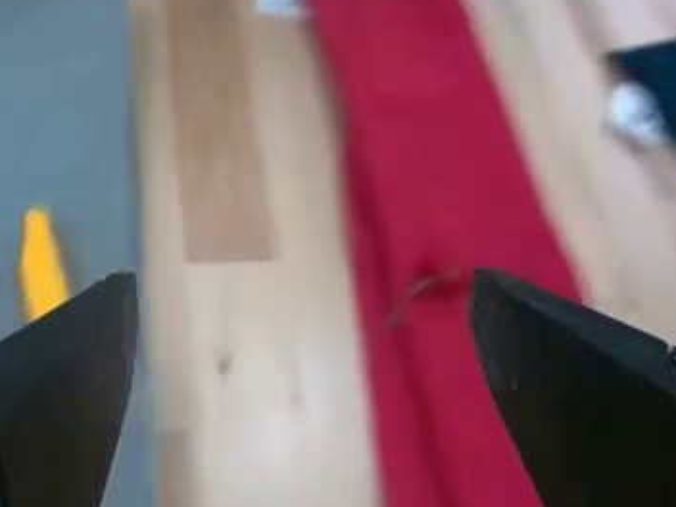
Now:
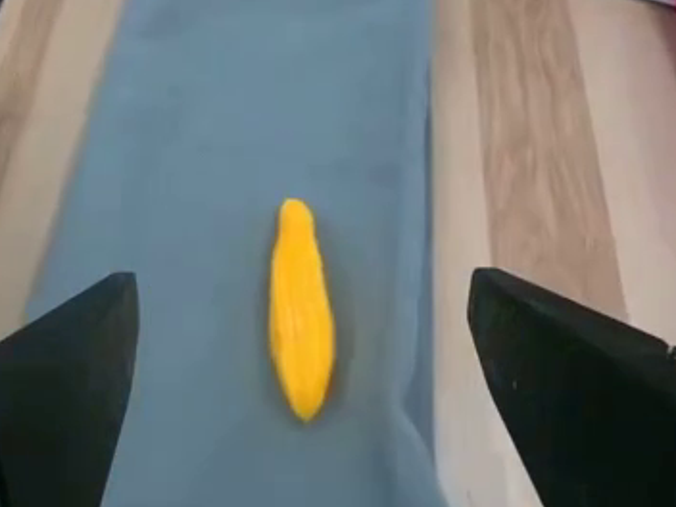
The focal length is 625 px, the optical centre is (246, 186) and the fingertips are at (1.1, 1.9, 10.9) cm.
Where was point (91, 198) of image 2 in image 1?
out of view
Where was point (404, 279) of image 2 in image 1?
[118, 251]
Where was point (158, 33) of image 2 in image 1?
out of view
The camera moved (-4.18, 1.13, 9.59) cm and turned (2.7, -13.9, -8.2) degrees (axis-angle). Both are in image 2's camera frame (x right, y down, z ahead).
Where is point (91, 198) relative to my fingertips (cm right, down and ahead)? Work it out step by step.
In image 1: out of view, so can't triangulate
Depth ≈ 19.5 cm
Right of the camera = (x - centre x) · depth / focal length = (91 - 246) · 19.5 / 625 = -4.8 cm
Down from the camera = (y - centre y) · depth / focal length = (198 - 186) · 19.5 / 625 = 0.4 cm
Offset = (right, down, depth) - fingertips = (-4.8, 0.4, 19.5) - (1.1, 1.9, 10.9) = (-5.9, -1.5, 8.6) cm
Between the fingers? no
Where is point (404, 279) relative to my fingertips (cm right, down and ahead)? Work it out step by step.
In image 1: (118, 251)
Lens distortion: small
With the camera's turn undone = (118, 251) rotated by (-2.7, 13.9, 8.2) degrees = (261, 271)
Disparity in x = 261 - 404 = -143 px
Pixels from centre = 261 - 246 = 15 px
Depth = (focal length · move right - pixels from centre · move ahead) / disparity = (625 · (-4.18) - 15 · 9.59) / (-143) = (-2612.5 - 143.85) / (-143) = -2756.35 / (-143) = 19.3 cm
Right of the camera = (x - centre x) · depth / focal length = (404 - 246) · 19.3 / 625 = 4.9 cm
Down from the camera = (y - centre y) · depth / focal length = (279 - 186) · 19.3 / 625 = 2.9 cm
Offset = (right, down, depth) - fingertips = (4.9, 2.9, 19.3) - (1.1, 1.9, 10.9) = (3.8, 1.0, 8.4) cm
Between the fingers? no
